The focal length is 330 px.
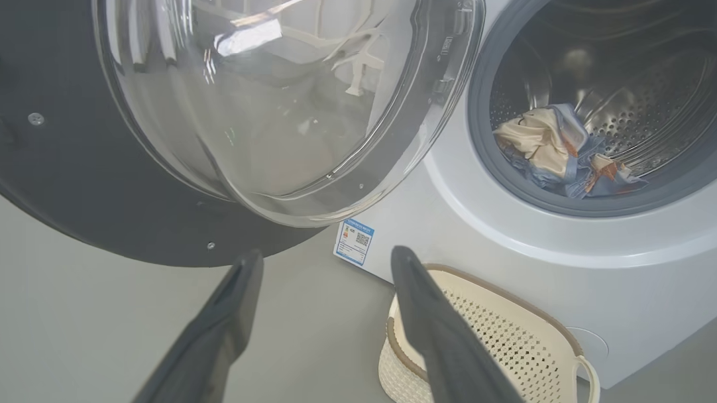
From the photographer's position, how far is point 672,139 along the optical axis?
432 millimetres

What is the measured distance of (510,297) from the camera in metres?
0.556

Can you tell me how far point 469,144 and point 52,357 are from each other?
27.08 inches

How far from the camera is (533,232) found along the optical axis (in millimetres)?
517

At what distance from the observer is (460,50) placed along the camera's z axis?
0.972ft

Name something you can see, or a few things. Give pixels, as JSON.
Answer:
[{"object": "open door", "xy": [176, 101]}]

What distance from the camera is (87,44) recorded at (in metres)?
0.157

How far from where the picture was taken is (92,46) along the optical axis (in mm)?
159

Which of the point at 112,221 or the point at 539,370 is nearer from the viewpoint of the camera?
the point at 112,221

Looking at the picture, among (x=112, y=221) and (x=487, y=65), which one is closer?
(x=112, y=221)

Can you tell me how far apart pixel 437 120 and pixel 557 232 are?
1.010ft

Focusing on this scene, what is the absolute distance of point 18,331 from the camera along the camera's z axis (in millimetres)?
437

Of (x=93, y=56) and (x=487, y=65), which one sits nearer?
(x=93, y=56)

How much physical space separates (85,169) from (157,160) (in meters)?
0.042

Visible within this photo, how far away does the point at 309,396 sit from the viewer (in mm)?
476

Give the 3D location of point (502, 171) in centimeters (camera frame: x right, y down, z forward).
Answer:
(21.5, -4.5, 49.7)

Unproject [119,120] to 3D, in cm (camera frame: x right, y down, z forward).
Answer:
(-14.6, -5.0, 18.5)

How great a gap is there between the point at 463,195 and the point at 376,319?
27.9cm
